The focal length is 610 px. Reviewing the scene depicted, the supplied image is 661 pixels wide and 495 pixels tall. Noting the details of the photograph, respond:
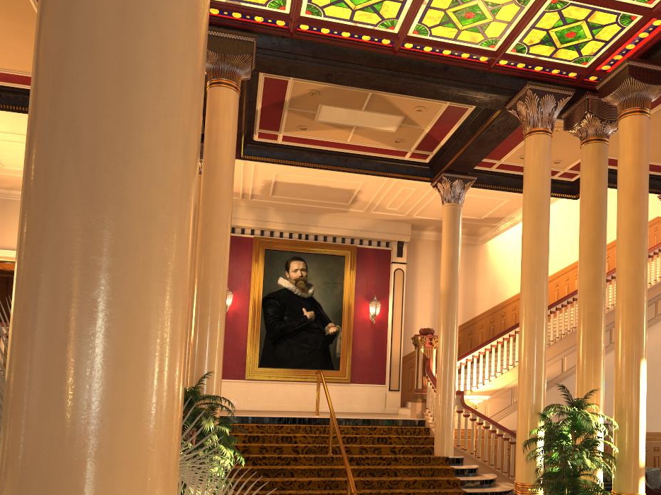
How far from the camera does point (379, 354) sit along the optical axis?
15193mm

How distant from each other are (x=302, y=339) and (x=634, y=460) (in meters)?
9.56

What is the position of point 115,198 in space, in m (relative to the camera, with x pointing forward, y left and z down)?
(1.30, 0.42, -0.09)

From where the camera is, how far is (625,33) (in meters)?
7.30

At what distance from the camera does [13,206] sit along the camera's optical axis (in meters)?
14.9

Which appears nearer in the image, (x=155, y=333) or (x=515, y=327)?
(x=155, y=333)

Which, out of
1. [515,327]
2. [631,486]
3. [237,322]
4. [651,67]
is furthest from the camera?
[237,322]

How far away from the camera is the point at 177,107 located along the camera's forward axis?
142 centimetres

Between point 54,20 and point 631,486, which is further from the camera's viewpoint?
point 631,486

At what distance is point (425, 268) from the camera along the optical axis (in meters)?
16.1

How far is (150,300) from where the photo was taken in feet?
4.25

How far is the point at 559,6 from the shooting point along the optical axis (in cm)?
695

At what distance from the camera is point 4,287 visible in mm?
16652

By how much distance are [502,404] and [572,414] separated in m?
5.54

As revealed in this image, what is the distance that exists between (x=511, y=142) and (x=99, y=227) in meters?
9.91

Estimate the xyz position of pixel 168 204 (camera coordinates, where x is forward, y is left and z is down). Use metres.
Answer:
(1.37, 0.34, -0.08)

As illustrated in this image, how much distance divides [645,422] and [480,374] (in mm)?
5394

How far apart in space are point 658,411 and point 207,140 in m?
10.9

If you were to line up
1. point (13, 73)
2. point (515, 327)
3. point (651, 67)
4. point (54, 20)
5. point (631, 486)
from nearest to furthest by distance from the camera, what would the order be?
point (54, 20) → point (631, 486) → point (651, 67) → point (13, 73) → point (515, 327)

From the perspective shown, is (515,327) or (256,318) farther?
(256,318)

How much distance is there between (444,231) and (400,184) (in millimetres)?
2330

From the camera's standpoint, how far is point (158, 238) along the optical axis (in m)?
1.33

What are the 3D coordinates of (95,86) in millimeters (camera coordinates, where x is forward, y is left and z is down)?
(1339, 463, -309)
